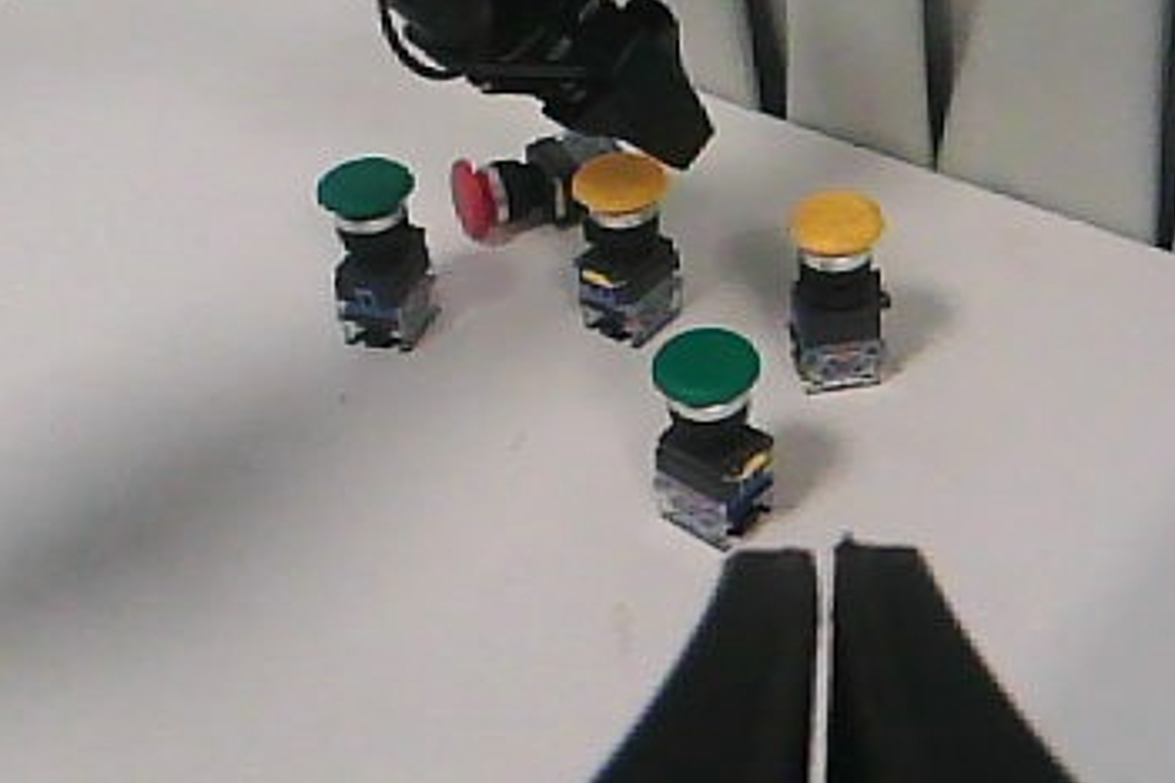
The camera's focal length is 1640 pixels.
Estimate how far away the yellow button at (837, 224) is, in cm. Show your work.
Real size: about 3.5 cm
Endpoints: (791, 224), (882, 224)
Size in the image = 882 - 791 = 91 px
Depth = focal length * real size / size in the image = 1640 * 3.5 / 91 = 63.1 cm
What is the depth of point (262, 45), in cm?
91.1
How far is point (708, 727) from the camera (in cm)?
8.7
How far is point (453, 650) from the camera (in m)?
0.574
